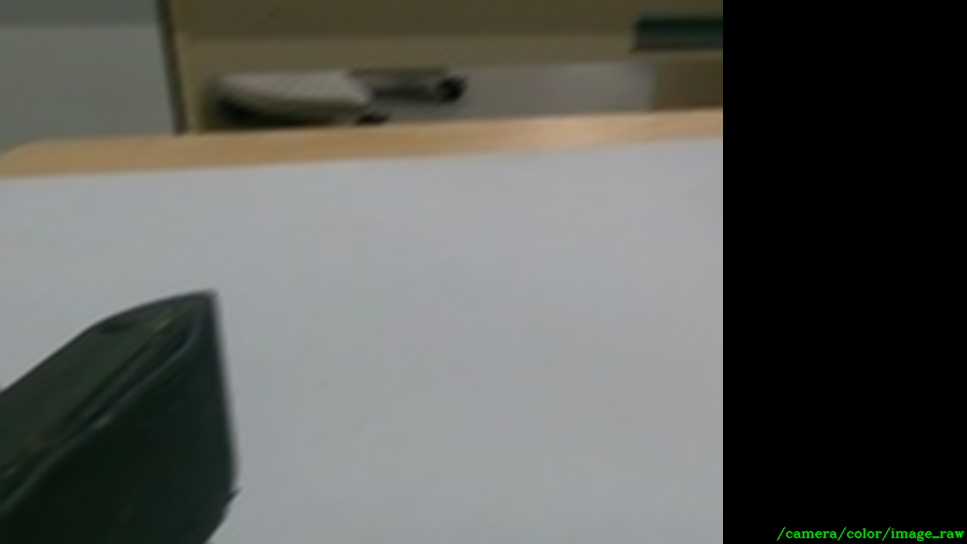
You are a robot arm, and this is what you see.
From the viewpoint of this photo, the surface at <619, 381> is 26.7 cm away.
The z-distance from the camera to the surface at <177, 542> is 8.4 cm.
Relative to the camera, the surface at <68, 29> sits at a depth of 134.6 cm.
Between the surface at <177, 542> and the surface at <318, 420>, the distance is 17.7 cm.
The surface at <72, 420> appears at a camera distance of 7.2 cm.
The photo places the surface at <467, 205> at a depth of 37.9 cm.
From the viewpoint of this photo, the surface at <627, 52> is 152.3 cm away.
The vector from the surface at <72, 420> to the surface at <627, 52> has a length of 159.7 cm.
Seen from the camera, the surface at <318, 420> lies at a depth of 26.0 cm.
